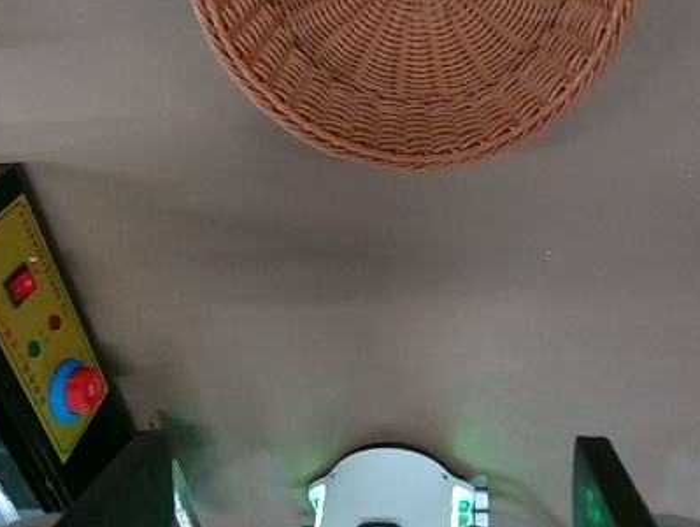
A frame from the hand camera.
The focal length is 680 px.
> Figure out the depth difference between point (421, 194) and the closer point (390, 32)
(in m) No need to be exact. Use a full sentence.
Point (421, 194) is more remote from the camera than point (390, 32) by 0.09 m.
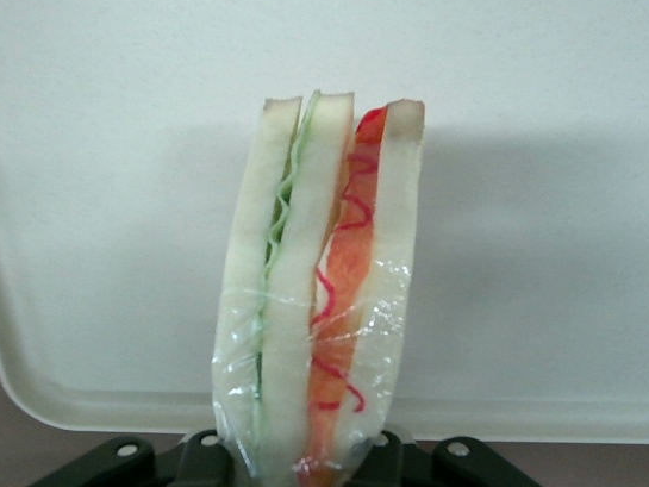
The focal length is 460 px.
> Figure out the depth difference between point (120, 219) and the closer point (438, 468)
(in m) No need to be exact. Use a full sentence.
Point (120, 219) is more remote from the camera than point (438, 468) by 0.11 m.
